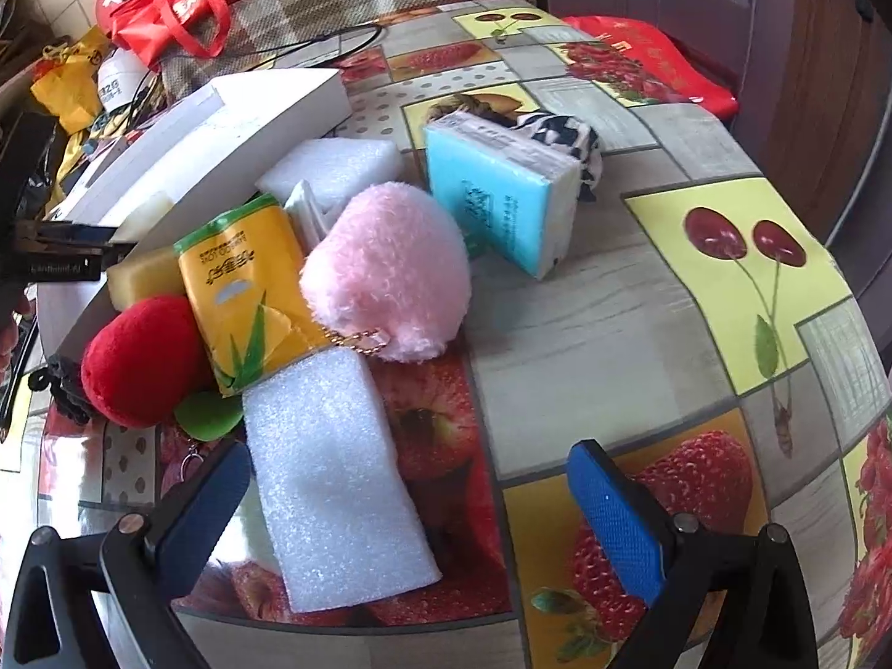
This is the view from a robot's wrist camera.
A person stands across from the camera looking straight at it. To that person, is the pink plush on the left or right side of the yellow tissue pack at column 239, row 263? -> left
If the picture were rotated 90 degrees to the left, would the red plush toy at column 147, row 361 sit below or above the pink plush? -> below
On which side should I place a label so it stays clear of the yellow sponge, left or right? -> right
